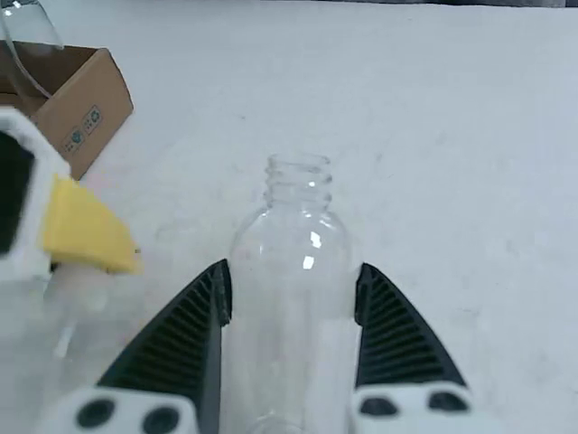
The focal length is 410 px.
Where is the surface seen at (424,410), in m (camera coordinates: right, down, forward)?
(0.022, 0.034, 0.072)

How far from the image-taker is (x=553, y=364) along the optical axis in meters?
0.18

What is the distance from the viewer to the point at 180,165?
27.3 centimetres

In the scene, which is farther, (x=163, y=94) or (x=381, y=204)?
(x=163, y=94)

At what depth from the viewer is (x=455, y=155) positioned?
0.26 m

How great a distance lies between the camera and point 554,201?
0.24 m

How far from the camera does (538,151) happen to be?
0.862 feet

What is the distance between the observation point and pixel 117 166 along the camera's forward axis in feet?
0.90

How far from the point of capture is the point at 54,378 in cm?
19.3

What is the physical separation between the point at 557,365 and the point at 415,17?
308mm

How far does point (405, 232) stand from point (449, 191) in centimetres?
4.3

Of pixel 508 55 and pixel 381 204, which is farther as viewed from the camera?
pixel 508 55

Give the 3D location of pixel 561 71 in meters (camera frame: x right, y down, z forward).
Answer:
(0.201, -0.111, 0.311)

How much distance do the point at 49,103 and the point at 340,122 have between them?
0.593 feet

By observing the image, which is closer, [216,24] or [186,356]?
[186,356]

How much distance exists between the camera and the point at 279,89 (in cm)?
31.7

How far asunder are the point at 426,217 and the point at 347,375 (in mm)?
105
